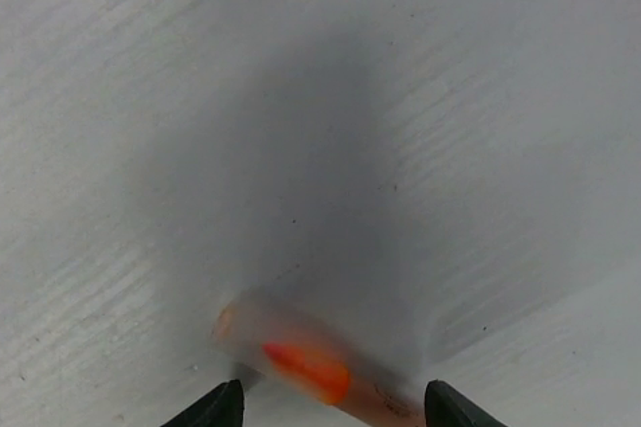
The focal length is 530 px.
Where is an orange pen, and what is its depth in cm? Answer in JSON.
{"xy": [262, 332], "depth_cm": 14.0}
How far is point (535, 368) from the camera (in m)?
0.166
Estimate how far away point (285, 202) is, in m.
0.127
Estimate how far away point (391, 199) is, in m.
0.131
